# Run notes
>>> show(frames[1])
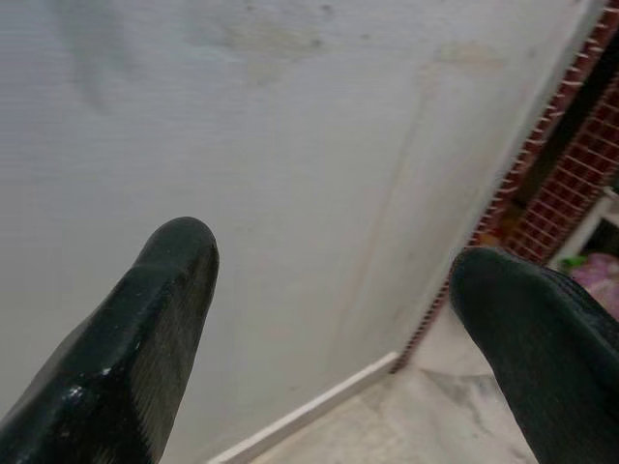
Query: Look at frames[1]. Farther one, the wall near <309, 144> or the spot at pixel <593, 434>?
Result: the wall near <309, 144>
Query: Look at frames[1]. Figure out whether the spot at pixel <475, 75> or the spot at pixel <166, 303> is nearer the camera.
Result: the spot at pixel <166, 303>
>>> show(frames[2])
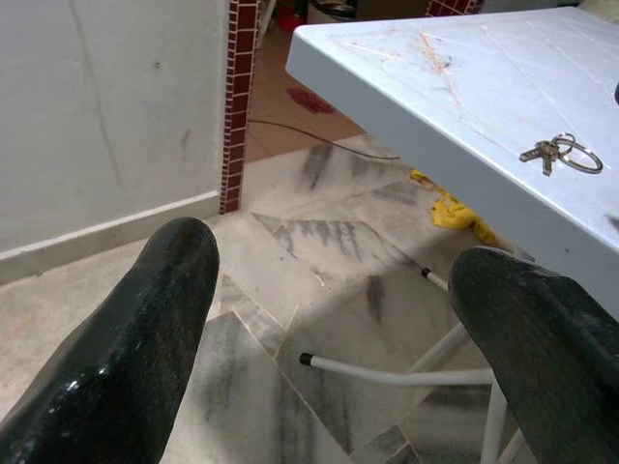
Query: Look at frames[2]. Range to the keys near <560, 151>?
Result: 0.318 m
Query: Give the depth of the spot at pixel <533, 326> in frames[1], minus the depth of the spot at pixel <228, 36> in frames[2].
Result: -0.774 m
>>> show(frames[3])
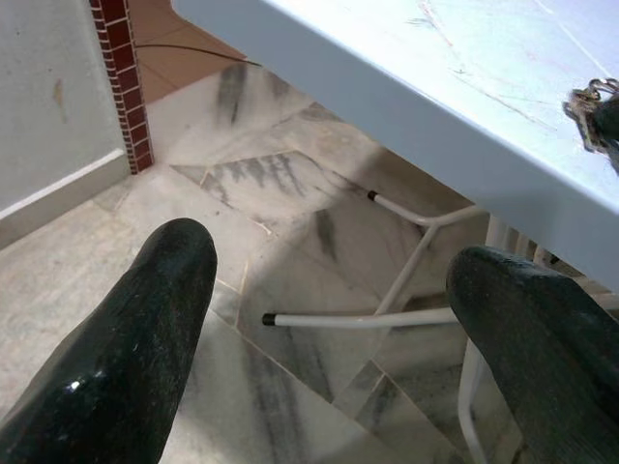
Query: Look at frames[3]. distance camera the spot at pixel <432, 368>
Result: 0.883 m
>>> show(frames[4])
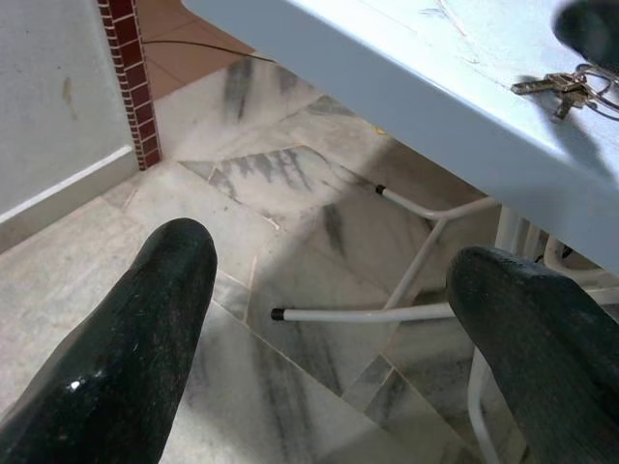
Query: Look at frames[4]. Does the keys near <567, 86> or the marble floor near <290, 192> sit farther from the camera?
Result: the marble floor
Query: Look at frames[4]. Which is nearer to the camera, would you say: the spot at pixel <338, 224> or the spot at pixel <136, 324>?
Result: the spot at pixel <136, 324>
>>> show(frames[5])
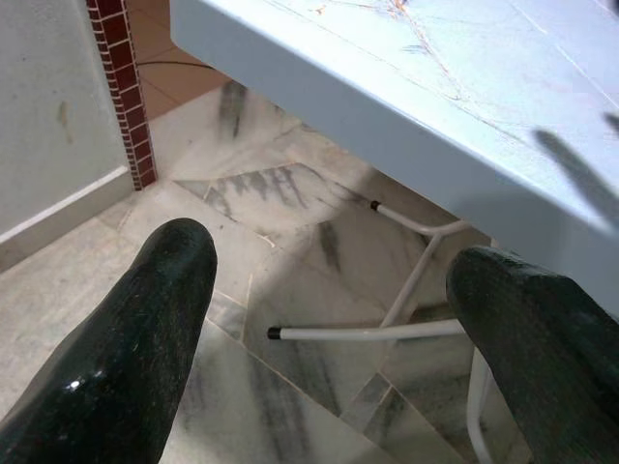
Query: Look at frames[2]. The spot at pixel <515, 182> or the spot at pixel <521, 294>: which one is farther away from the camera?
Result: the spot at pixel <515, 182>
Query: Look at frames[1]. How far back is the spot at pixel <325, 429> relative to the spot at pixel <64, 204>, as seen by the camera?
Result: 0.618 m
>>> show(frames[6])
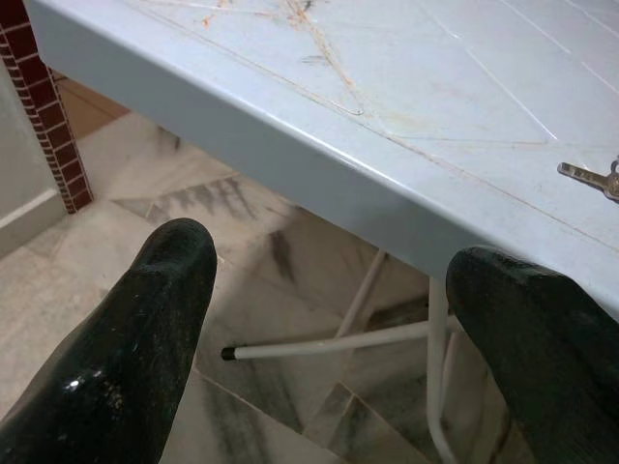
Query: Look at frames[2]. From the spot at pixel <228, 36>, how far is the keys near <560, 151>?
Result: 0.743 m
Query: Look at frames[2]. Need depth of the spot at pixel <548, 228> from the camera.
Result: 0.262 m
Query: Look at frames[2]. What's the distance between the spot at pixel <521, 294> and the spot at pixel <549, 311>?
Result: 0.007 m
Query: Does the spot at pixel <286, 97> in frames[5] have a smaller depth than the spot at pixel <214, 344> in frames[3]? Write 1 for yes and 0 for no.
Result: 1
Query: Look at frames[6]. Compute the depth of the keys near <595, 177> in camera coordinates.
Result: 0.208 m
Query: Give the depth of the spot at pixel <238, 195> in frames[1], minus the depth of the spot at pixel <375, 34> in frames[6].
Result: 0.106 m
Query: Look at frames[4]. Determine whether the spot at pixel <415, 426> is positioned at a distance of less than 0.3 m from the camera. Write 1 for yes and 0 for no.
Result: 0
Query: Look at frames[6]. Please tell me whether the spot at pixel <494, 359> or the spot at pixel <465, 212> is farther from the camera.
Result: the spot at pixel <465, 212>
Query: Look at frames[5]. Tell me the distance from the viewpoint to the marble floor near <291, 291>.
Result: 0.921 m
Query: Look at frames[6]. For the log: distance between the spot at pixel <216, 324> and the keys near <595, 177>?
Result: 0.773 m
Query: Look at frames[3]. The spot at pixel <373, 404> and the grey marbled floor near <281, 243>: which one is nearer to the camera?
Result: the spot at pixel <373, 404>
